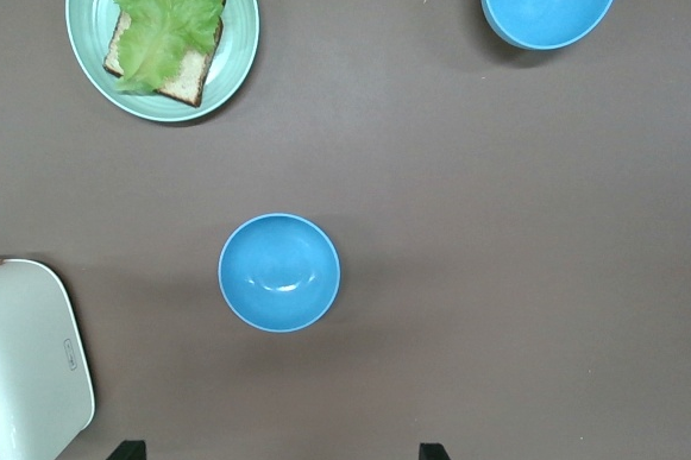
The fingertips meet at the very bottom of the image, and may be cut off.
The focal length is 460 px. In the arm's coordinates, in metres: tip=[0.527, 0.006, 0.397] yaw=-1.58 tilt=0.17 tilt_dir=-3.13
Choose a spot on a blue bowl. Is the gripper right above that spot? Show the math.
Blue bowl: at (280, 264)
Going straight down, the gripper lands at: (304, 248)
Gap right in the picture ≈ -0.029 m
Gap up in the picture ≈ -0.020 m
Picture right, in the arm's axes = (cos(yaw), sin(yaw)) = (cos(-1.58), sin(-1.58)) = (-0.009, -1.000)
Picture up, in the arm's axes = (-sin(yaw), cos(yaw)) = (1.000, -0.009)
Move = gap right * picture right + gap up * picture up = -0.029 * (-0.009, -1.000) + (-0.020) * (1.000, -0.009) = (-0.020, 0.029) m
New position = tip + move = (0.527, 0.006) + (-0.020, 0.029) = (0.507, 0.035) m
Length of the move = sqrt((-0.020)^2 + 0.029^2) = 0.035 m
Lined up (within 0.02 m)? 0.035 >= 0.02, so no
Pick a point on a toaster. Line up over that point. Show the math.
Toaster: at (10, 379)
Going straight down, the gripper lands at: (304, 248)
Gap right in the picture ≈ -0.277 m
Gap up in the picture ≈ -0.096 m
Picture right, in the arm's axes = (cos(yaw), sin(yaw)) = (cos(-1.58), sin(-1.58)) = (-0.009, -1.000)
Picture up, in the arm's axes = (-sin(yaw), cos(yaw)) = (1.000, -0.009)
Move = gap right * picture right + gap up * picture up = -0.277 * (-0.009, -1.000) + (-0.096) * (1.000, -0.009) = (-0.094, 0.278) m
New position = tip + move = (0.527, 0.006) + (-0.094, 0.278) = (0.433, 0.284) m
Length of the move = sqrt((-0.094)^2 + 0.278^2) = 0.293 m
Already lined up (within 0.02 m)? 0.293 >= 0.02, so no
